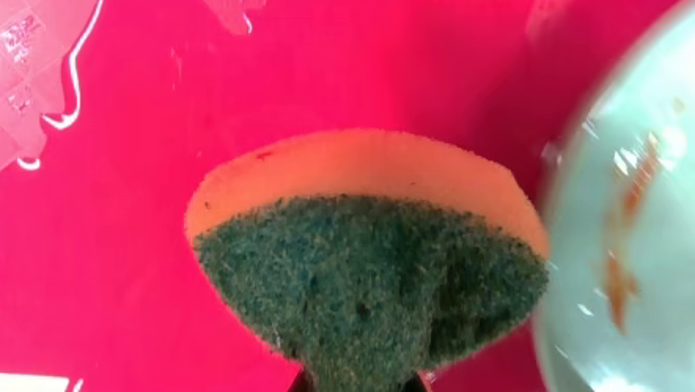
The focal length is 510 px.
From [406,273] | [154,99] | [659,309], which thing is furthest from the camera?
[659,309]

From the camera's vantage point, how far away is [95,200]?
0.137 meters

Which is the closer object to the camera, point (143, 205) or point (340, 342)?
point (340, 342)

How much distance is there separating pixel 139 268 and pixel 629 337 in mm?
164

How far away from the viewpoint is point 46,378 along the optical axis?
146 mm

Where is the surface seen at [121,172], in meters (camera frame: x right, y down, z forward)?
(-0.060, -0.006, 0.137)

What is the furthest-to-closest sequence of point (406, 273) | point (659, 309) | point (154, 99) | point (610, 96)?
point (659, 309), point (610, 96), point (154, 99), point (406, 273)

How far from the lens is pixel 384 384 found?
7.2 cm

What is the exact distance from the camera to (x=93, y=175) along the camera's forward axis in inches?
5.34

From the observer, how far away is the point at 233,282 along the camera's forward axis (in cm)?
7.7

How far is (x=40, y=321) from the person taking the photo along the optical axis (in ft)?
0.465

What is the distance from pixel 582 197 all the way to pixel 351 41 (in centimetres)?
8.8

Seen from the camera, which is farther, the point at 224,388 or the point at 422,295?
the point at 224,388

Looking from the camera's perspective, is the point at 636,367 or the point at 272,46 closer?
the point at 272,46

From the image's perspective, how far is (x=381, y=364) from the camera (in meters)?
0.072

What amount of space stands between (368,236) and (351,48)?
83 mm

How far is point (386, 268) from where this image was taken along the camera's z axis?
0.072 metres

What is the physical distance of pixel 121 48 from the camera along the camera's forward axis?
130mm

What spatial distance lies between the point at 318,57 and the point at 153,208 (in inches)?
2.40

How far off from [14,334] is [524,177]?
154mm

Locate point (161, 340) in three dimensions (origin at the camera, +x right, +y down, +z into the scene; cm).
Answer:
(-5.4, 4.2, 15.0)

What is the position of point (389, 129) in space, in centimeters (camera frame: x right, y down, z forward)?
(1.2, -1.9, 14.8)

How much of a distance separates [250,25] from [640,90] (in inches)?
4.67
